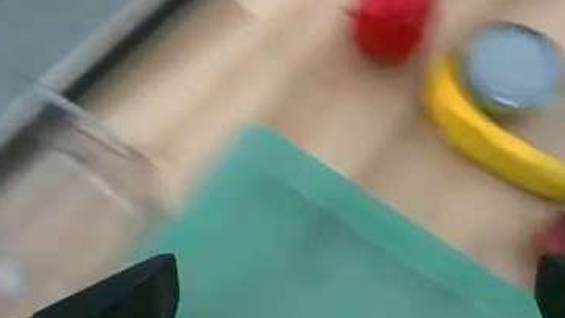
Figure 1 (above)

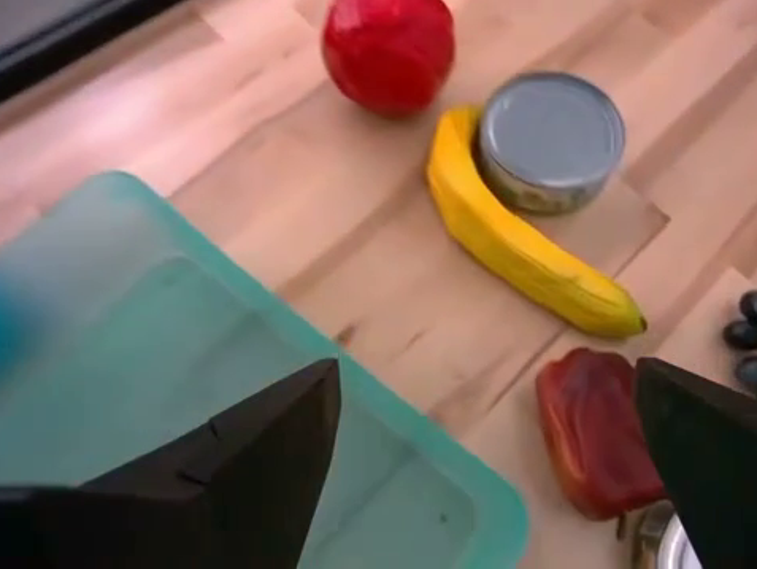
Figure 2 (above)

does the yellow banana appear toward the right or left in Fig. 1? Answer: right
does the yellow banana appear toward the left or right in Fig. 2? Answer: right
